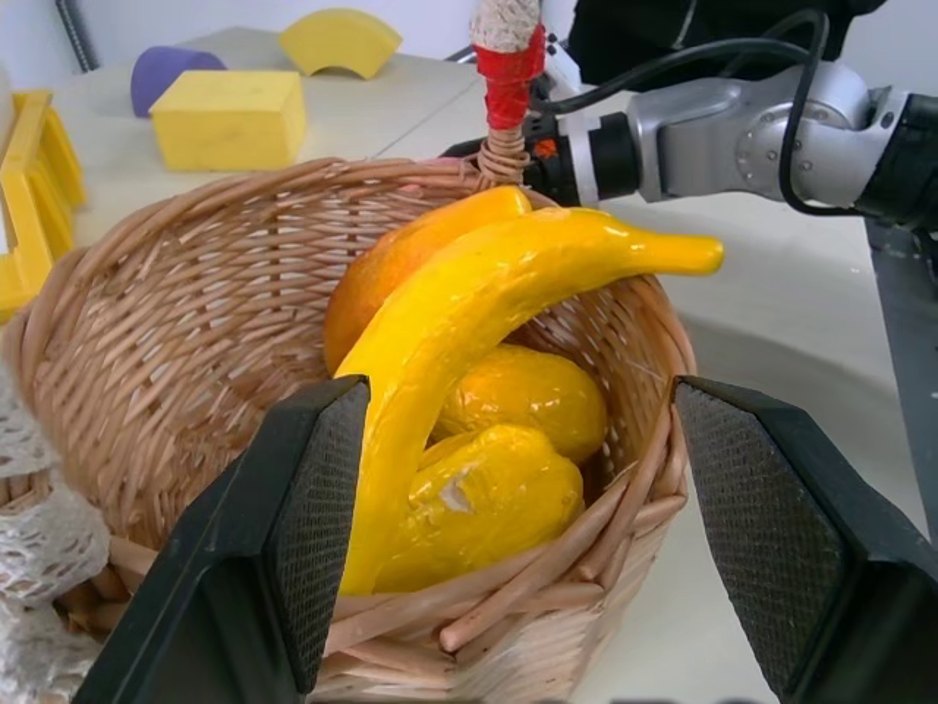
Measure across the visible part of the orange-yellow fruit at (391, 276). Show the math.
Real span ≈ 9.8 cm
Edge pixels: (323, 333), (501, 186)
Span in pixels = sqrt((501 - 323)^2 + (333 - 186)^2) = 231 px
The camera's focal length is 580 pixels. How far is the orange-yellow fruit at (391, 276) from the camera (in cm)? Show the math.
Distance = focal length * real span / span in pixels = 580 * 9.8 / 231 = 24.6 cm
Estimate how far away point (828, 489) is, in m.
0.065
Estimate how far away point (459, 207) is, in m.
0.223
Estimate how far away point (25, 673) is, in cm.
9.3
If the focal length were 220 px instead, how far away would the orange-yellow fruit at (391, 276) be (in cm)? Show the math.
Distance = focal length * real span / span in pixels = 220 * 9.8 / 231 = 9.3 cm
